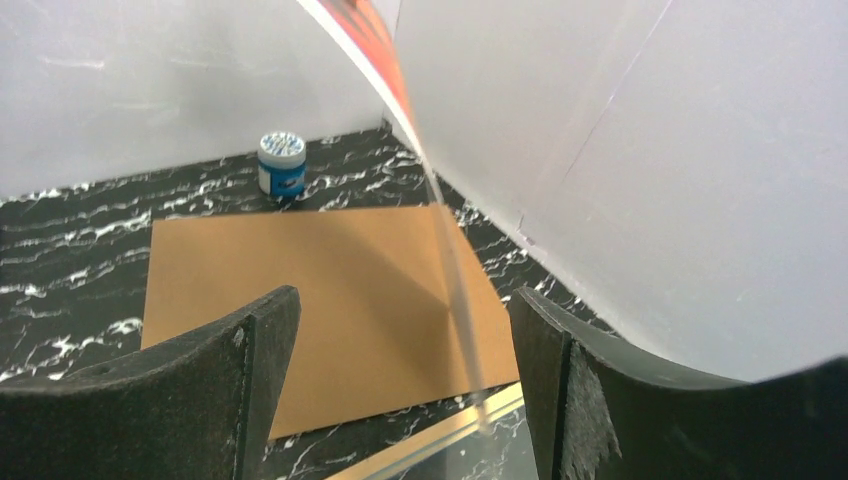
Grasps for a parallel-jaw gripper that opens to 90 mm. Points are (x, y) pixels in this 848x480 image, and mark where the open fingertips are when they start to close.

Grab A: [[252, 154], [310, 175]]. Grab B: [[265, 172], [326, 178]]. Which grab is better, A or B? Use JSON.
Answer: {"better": "A", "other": "finger_hits_object"}

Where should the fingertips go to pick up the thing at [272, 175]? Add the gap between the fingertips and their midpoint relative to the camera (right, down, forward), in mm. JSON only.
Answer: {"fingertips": [[251, 162], [311, 165]], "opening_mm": 81, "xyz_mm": [-202, -115, 614]}

